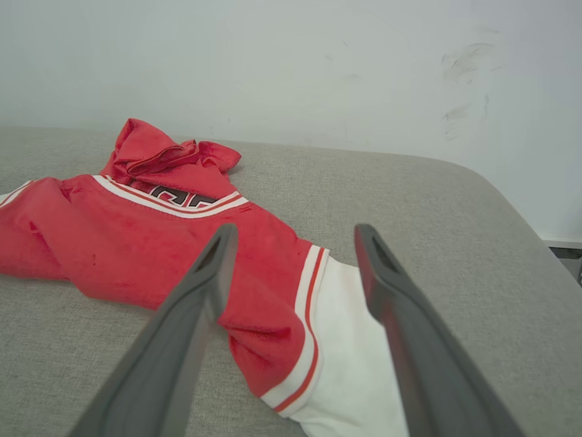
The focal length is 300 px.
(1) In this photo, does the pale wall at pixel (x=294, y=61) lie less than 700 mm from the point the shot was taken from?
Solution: Yes
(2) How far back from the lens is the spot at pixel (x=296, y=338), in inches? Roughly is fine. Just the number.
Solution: 7
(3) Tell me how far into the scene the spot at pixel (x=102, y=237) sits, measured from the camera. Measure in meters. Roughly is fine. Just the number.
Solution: 0.22
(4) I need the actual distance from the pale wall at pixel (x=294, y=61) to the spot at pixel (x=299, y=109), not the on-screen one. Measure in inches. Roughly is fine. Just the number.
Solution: 3
